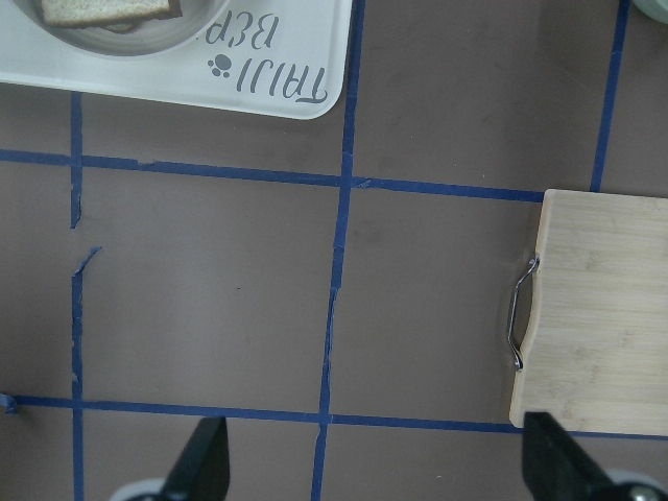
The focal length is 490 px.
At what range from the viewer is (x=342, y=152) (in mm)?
445

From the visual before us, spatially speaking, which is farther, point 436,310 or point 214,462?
point 436,310

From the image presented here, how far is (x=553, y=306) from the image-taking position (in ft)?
1.512

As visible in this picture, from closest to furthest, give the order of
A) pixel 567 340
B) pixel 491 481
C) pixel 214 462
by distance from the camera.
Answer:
pixel 214 462 < pixel 567 340 < pixel 491 481

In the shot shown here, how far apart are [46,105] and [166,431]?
12.85 inches

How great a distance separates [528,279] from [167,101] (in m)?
0.371

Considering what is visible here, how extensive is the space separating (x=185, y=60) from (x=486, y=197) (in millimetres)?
299

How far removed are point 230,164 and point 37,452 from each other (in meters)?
0.350

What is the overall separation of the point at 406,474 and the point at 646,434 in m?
0.253

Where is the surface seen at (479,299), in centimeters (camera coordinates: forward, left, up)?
(47.3, -14.0, -4.7)

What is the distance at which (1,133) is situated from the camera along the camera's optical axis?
1.413 ft

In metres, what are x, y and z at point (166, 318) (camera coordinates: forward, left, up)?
(0.463, 0.162, -0.065)

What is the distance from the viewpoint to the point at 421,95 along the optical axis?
43.8 cm

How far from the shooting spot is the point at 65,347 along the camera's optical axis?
464 millimetres

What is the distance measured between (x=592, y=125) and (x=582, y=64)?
0.183ft

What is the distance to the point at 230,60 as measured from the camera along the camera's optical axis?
425 millimetres

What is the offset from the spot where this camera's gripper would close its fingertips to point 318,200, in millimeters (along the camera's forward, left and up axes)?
(291, 28, 104)

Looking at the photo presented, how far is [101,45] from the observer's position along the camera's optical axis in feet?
1.366

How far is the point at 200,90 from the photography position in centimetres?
42.8

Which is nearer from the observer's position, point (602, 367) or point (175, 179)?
point (175, 179)

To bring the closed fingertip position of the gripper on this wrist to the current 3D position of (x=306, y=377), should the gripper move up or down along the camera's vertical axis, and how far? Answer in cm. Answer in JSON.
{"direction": "down", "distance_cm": 6.8}

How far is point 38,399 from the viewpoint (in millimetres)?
473

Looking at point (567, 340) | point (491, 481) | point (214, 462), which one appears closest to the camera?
point (214, 462)

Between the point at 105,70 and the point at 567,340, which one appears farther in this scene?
the point at 567,340

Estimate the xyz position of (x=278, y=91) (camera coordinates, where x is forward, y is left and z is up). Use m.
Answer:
(0.431, 0.052, 0.141)

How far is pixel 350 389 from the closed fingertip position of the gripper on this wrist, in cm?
33.6

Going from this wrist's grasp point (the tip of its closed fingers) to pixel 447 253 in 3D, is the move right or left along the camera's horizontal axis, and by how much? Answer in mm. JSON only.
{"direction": "right", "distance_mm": 94}
